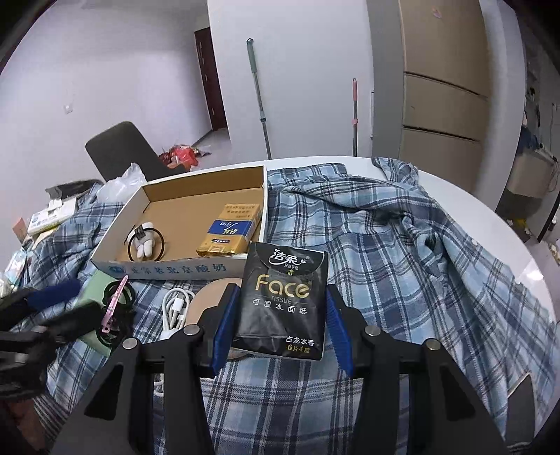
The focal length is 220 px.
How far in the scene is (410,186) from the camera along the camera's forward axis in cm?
26.0

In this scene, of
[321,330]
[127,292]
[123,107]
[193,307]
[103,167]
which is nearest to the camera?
[321,330]

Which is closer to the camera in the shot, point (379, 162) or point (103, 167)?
point (379, 162)

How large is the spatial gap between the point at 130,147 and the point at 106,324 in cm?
94.1

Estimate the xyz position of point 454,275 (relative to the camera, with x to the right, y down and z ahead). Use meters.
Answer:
(0.183, 0.044, 0.167)

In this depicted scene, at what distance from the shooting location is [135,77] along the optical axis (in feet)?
4.984

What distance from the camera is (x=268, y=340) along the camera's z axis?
3.79 inches

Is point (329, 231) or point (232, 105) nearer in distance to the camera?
point (329, 231)

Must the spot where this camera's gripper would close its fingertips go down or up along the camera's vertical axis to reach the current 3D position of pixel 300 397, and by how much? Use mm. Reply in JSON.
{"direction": "down", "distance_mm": 85}

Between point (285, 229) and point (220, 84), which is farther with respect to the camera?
point (220, 84)

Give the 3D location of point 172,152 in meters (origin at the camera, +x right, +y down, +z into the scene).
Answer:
(-1.222, -0.934, 2.128)

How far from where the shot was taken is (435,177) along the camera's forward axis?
35.3 centimetres

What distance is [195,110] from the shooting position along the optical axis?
9.936 ft

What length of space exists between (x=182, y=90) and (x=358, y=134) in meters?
2.857

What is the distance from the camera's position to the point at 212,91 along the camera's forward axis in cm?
319.7

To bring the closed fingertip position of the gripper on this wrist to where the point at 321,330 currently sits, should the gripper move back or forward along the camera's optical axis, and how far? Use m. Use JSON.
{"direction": "back", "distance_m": 0.028}

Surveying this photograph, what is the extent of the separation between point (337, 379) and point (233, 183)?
30.9 centimetres

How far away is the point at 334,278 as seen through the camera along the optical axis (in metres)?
0.203

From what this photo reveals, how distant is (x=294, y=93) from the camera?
1091 mm

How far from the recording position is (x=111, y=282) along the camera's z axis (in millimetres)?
198

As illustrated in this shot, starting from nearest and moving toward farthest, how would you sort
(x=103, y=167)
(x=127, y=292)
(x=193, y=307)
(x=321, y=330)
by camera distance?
1. (x=321, y=330)
2. (x=193, y=307)
3. (x=127, y=292)
4. (x=103, y=167)

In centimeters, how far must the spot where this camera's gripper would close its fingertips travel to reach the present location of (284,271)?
2.1

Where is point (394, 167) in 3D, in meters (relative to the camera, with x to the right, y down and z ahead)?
(0.223, -0.127, 0.359)

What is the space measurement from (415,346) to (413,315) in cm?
12.2

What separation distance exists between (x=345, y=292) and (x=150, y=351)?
0.163 metres

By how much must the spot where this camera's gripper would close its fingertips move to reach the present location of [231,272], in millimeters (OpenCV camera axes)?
(-48, 2, 80)

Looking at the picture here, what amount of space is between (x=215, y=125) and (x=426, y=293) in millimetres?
4330
